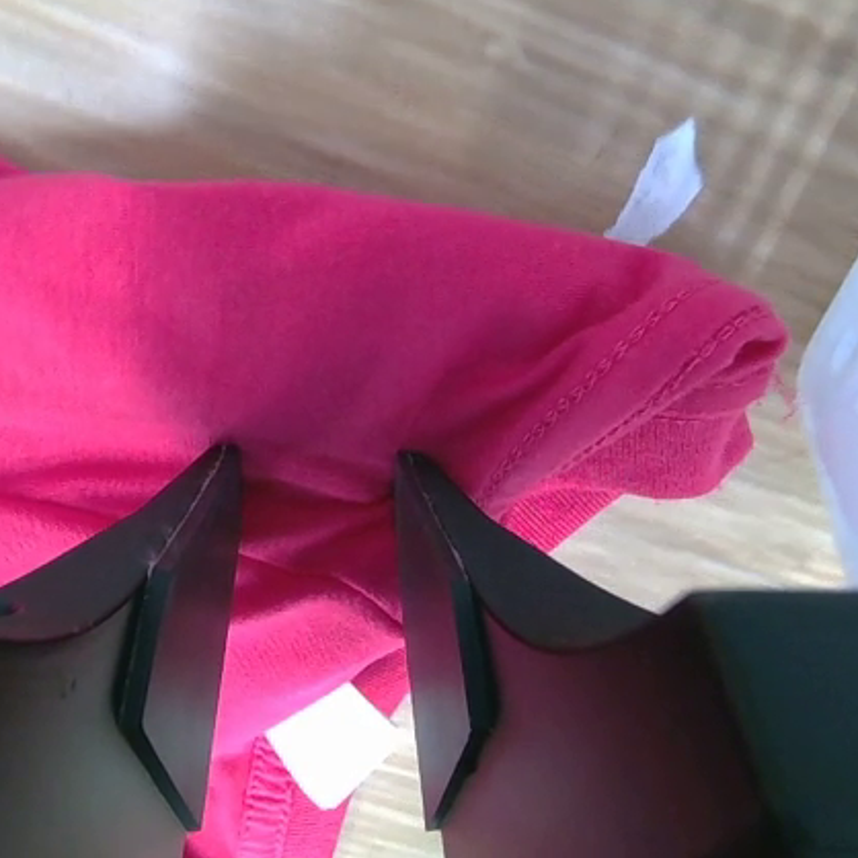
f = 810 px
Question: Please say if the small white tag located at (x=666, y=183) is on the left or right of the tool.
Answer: right

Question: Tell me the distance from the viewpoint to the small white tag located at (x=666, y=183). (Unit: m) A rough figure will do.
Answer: 0.13

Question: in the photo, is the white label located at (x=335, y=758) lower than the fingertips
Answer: yes

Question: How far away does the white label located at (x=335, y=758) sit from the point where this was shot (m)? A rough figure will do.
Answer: 0.17

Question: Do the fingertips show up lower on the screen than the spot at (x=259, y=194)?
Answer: yes

